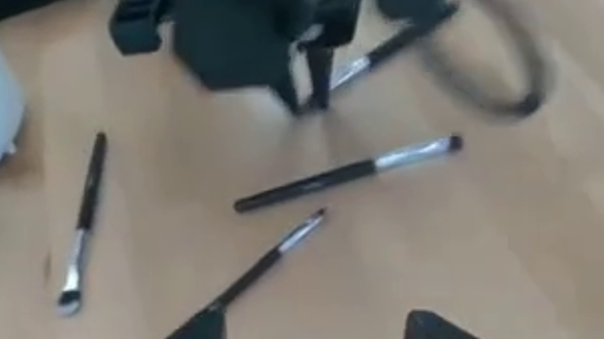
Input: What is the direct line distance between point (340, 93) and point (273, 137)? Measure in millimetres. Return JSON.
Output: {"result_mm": 53}
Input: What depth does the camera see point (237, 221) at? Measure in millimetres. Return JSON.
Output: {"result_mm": 367}
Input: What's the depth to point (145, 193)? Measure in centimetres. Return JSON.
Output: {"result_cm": 39.3}
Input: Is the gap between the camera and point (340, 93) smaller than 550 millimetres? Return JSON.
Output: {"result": true}
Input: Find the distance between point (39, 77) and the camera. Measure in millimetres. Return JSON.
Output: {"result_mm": 494}
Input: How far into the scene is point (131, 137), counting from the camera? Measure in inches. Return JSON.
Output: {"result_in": 16.9}
